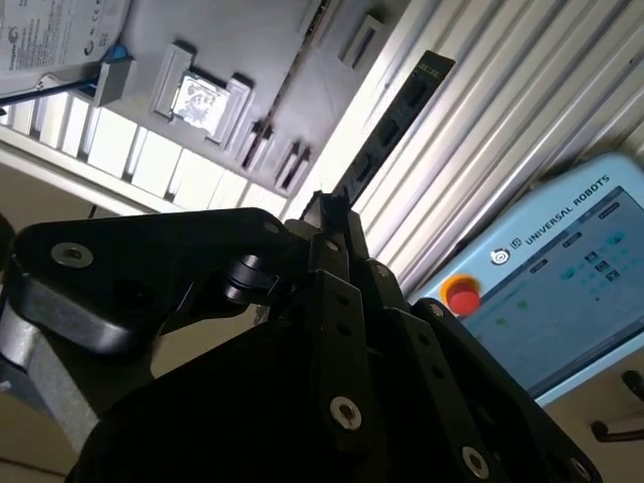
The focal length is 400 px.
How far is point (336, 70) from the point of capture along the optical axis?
303mm

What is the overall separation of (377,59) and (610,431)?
2253 millimetres

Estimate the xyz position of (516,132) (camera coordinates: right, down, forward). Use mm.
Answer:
(166, -92, 334)

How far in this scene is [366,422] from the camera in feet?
0.207

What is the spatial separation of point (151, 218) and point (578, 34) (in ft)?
1.124

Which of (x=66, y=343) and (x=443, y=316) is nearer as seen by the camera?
(x=66, y=343)

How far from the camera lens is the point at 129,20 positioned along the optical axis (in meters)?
0.285

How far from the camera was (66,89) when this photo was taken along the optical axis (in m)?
0.255

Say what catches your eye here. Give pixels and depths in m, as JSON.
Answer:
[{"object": "ram", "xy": [393, 114], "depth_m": 0.144}]

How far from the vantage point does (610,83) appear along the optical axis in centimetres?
31.2

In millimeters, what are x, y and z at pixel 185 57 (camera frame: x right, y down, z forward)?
(-99, -134, 290)

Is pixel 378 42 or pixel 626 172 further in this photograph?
pixel 626 172

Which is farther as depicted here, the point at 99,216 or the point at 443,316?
the point at 99,216

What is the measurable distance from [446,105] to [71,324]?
0.318m

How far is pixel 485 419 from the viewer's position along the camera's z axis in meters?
0.087

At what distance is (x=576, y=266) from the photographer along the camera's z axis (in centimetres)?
36.6

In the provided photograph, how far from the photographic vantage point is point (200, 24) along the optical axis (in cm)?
28.7

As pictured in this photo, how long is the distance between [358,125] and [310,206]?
18.8cm
